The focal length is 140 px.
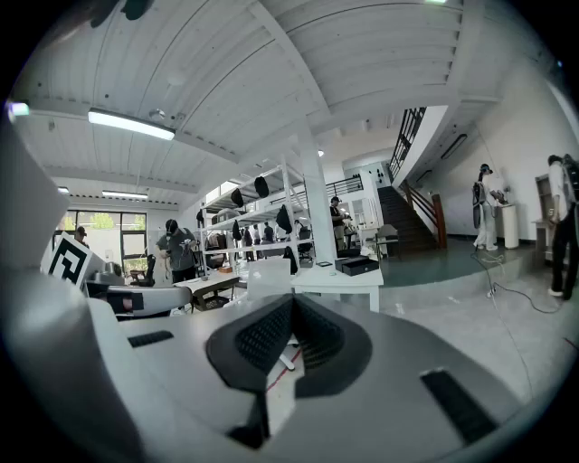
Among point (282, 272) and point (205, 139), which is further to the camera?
point (205, 139)

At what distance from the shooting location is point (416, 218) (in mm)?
3314

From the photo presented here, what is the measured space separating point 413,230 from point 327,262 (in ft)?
11.455

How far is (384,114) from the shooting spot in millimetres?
1341

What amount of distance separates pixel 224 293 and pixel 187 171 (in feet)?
9.276

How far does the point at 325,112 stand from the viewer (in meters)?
1.585

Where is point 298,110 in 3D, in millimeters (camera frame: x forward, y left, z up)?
(1632, -70, 1717)

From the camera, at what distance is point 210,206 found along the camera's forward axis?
86.98 inches

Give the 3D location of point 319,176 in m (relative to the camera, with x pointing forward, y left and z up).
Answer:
(1.641, -0.335, 0.645)

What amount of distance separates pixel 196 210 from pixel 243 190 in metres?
3.533

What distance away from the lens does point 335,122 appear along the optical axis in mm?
1622

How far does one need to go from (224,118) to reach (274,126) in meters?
0.783

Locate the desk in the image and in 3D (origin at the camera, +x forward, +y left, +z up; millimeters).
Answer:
[341,282], at (762, -290, -331)

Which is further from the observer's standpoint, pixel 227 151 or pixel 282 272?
pixel 227 151

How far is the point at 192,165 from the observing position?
96.03 inches

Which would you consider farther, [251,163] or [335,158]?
[335,158]

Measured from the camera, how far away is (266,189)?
4.825 feet

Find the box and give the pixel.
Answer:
(359, 266)

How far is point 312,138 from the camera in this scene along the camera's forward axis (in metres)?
1.717
